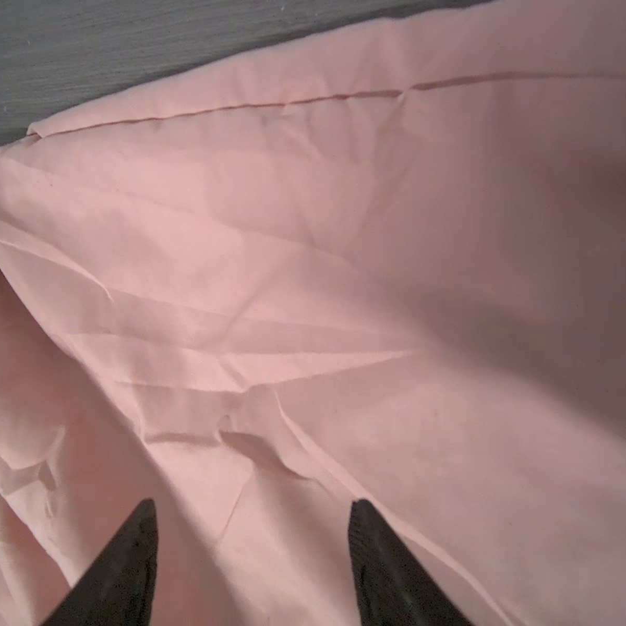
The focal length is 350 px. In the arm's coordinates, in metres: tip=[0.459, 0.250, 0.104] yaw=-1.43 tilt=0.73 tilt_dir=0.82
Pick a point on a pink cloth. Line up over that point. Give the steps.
Pink cloth: pixel (391, 264)
Going straight down, the gripper lands at: (343, 439)
Gap right in the picture ≈ 0.025 m
Gap up in the picture ≈ 0.075 m
Picture right, in the arm's axes = (cos(yaw), sin(yaw)) = (cos(-1.43), sin(-1.43)) = (0.140, -0.990)
Picture up, in the arm's axes = (-sin(yaw), cos(yaw)) = (0.990, 0.140)
Move = gap right * picture right + gap up * picture up = 0.025 * (0.140, -0.990) + 0.075 * (0.990, 0.140) = (0.078, -0.014) m
New position = tip + move = (0.459, 0.250) + (0.078, -0.014) = (0.537, 0.236) m
Length of the move = sqrt(0.078^2 + (-0.014)^2) = 0.079 m
Lined up before the move (within 0.02 m)? 0.079 >= 0.02, so no
